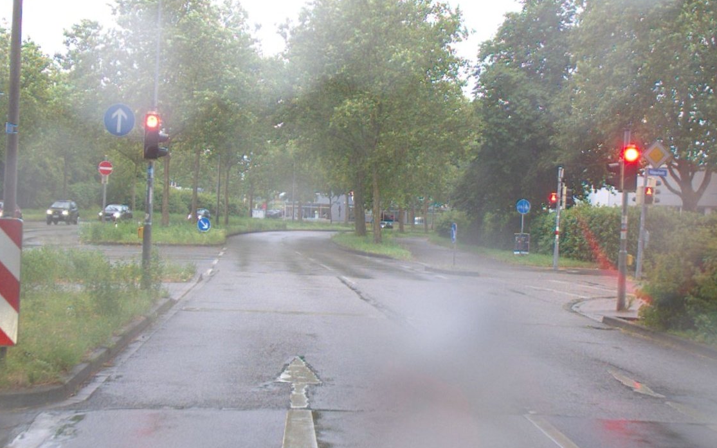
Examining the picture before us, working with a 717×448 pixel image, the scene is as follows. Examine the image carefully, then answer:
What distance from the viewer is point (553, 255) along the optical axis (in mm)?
46650

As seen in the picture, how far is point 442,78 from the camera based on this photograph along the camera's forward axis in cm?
5600

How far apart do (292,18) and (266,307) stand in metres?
36.4

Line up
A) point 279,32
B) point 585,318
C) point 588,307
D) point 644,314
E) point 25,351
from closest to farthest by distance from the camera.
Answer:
1. point 25,351
2. point 644,314
3. point 585,318
4. point 588,307
5. point 279,32

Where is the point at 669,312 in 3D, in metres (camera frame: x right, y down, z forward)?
(4.76, 1.29, 16.07)

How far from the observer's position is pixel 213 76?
5589 cm

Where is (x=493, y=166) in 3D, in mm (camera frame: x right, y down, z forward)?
(7486, -3044, 57771)

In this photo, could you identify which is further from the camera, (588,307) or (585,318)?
(588,307)

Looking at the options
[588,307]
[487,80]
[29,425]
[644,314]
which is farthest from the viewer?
[487,80]

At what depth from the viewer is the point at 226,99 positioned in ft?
176

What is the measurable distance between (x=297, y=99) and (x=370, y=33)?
567cm

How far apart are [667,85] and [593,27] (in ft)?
15.3

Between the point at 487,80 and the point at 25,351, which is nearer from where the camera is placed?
the point at 25,351

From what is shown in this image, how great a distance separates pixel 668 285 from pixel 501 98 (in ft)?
138

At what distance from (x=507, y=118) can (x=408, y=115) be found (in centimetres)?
603

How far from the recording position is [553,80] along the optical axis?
60233 millimetres

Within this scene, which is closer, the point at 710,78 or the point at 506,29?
the point at 710,78

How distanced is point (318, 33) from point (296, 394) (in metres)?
44.2

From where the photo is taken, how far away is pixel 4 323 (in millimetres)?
8440

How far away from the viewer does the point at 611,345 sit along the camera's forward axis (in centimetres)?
1411

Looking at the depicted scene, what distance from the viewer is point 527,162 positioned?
55.8 meters

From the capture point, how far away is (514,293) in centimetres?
2459

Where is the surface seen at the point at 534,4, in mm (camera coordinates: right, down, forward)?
(10167, -12145, 60419)
